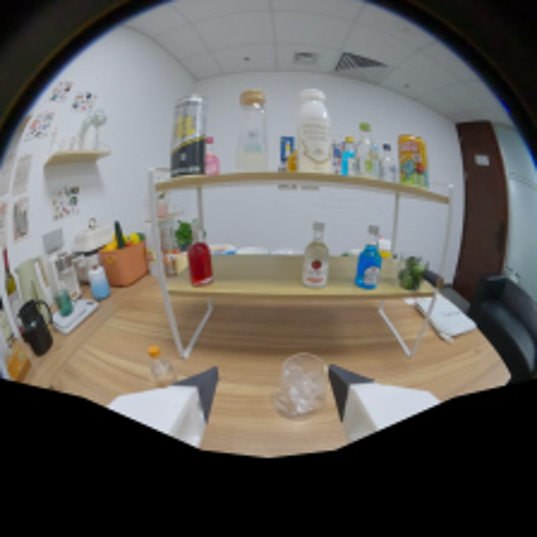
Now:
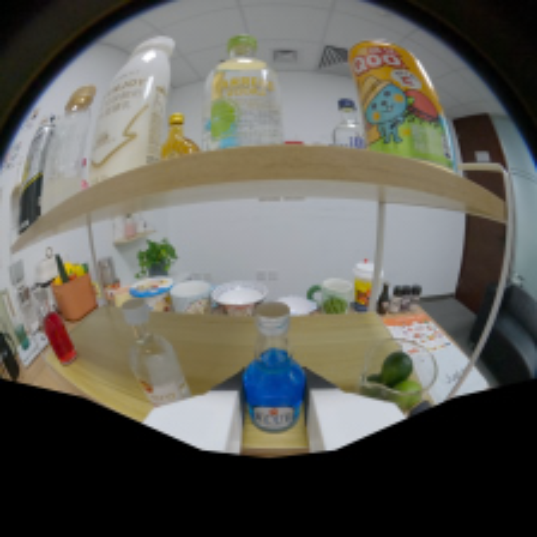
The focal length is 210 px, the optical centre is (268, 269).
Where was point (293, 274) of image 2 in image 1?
hidden
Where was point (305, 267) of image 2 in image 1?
hidden
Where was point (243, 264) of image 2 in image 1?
[261, 246]
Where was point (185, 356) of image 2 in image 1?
hidden
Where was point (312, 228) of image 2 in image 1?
[325, 216]
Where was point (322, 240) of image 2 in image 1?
[333, 227]
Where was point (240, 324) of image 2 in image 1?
hidden
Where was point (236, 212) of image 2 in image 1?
[256, 198]
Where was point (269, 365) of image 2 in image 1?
[371, 248]
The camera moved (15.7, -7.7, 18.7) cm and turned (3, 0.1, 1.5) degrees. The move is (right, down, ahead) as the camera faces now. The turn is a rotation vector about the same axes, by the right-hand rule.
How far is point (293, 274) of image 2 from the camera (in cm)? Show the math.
Match in image 1: hidden, so can't triangulate
Depth ≈ 201.4 cm
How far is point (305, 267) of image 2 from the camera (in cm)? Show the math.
Match in image 1: hidden, so can't triangulate
Depth ≈ 198.3 cm
